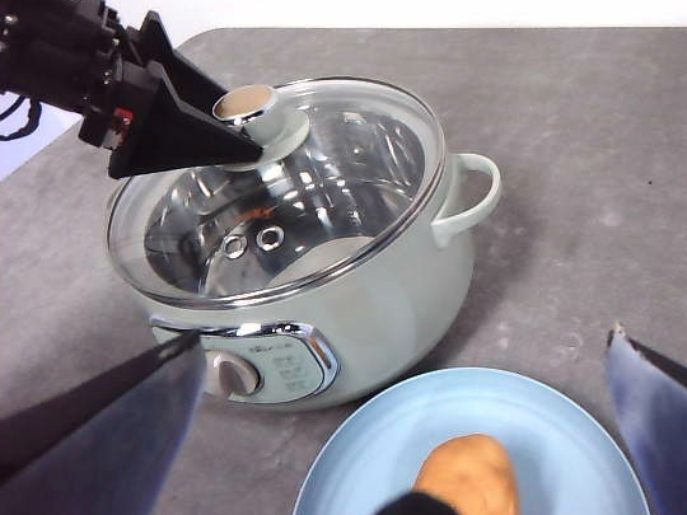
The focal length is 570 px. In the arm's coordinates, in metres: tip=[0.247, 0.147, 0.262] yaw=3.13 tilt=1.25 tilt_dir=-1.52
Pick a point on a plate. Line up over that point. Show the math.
Plate: pixel (358, 473)
Spot straight below the gripper: below the image
Gap right in the image ≈ -0.072 m
Gap up in the image ≈ 0.098 m
Image right, in the arm's axes = (cos(yaw), sin(yaw)) = (cos(3.13), sin(3.13)) = (-1.000, 0.012)
Image up, in the arm's axes = (-sin(yaw), cos(yaw)) = (-0.012, -1.000)
Move = gap right × image right + gap up × image up = -0.072 × (-1.000, 0.012) + 0.098 × (-0.012, -1.000) = (0.071, -0.099) m
Target = tip + move = (0.247, 0.147) + (0.071, -0.099) = (0.318, 0.048) m
Length of the move = √(0.071² + (-0.099)²) = 0.122 m
Lined up before the move (within 0.02 m)? 0.122 ≥ 0.02, so no
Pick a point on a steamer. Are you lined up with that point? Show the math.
Steamer: pixel (397, 299)
Spot straight below the gripper: below the image
Gap right in the image ≈ -0.032 m
Gap up in the image ≈ 0.162 m
Image right, in the arm's axes = (cos(yaw), sin(yaw)) = (cos(3.13), sin(3.13)) = (-1.000, 0.012)
Image up, in the arm's axes = (-sin(yaw), cos(yaw)) = (-0.012, -1.000)
Move = gap right × image right + gap up × image up = -0.032 × (-1.000, 0.012) + 0.162 × (-0.012, -1.000) = (0.030, -0.162) m
Target = tip + move = (0.247, 0.147) + (0.030, -0.162) = (0.277, -0.015) m
Length of the move = √(0.030² + (-0.162)²) = 0.165 m
Lined up (within 0.02 m)? 0.165 ≥ 0.02, so no
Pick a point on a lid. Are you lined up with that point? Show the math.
Lid: pixel (353, 168)
Spot straight below the gripper: below the image
Gap right in the image ≈ -0.073 m
Gap up in the image ≈ 0.325 m
Image right, in the arm's axes = (cos(yaw), sin(yaw)) = (cos(3.13), sin(3.13)) = (-1.000, 0.012)
Image up, in the arm's axes = (-sin(yaw), cos(yaw)) = (-0.012, -1.000)
Move = gap right × image right + gap up × image up = -0.073 × (-1.000, 0.012) + 0.325 × (-0.012, -1.000) = (0.069, -0.326) m
Target = tip + move = (0.247, 0.147) + (0.069, -0.326) = (0.316, -0.179) m
Length of the move = √(0.069² + (-0.326)²) = 0.333 m
Lined up (within 0.02 m)? 0.333 ≥ 0.02, so no
